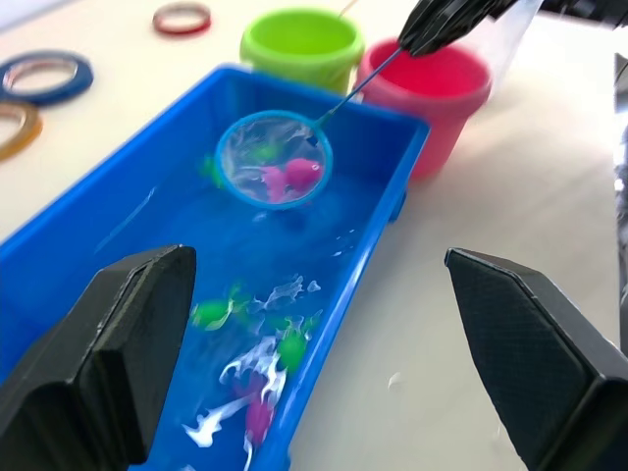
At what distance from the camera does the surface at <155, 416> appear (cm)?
6.9 cm from the camera.
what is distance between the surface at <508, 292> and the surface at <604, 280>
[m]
Just about 0.275 m.
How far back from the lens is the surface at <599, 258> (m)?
Maybe 0.292 m.
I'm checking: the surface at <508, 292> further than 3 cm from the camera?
yep
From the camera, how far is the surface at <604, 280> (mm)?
The surface at <604, 280> sits about 280 mm away.
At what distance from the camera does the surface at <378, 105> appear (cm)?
Roughly 27.8 cm.
